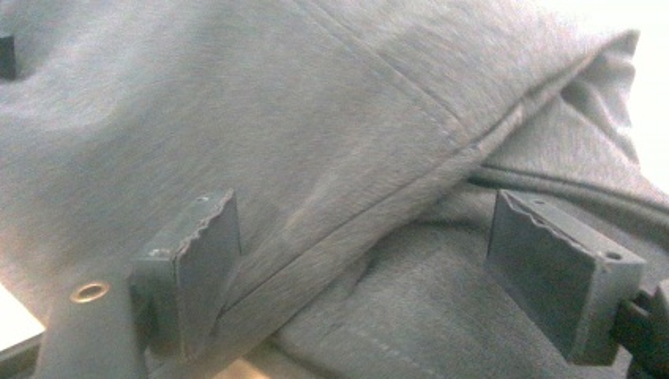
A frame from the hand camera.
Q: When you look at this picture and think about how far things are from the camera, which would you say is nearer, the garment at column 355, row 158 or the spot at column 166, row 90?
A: garment at column 355, row 158
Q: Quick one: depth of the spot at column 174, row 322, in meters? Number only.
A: 0.065
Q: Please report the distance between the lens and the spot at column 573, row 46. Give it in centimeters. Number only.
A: 13.0
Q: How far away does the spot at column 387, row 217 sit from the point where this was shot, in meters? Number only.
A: 0.101
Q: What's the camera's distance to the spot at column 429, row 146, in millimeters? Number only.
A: 107
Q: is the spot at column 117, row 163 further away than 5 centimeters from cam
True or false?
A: True.
